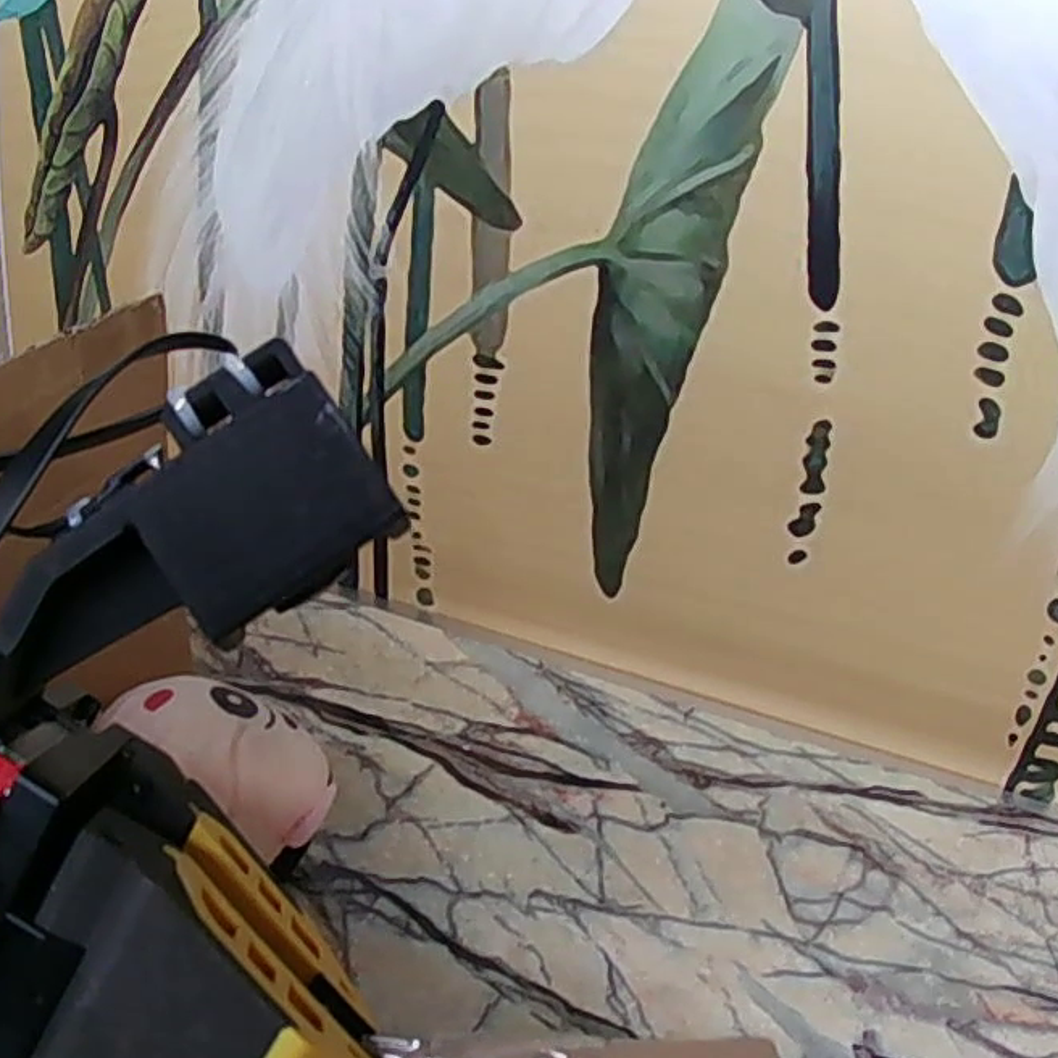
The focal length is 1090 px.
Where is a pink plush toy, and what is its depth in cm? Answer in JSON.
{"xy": [241, 741], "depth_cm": 40.7}
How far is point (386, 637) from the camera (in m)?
0.641
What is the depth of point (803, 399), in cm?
52.3
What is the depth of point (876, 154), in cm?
45.1
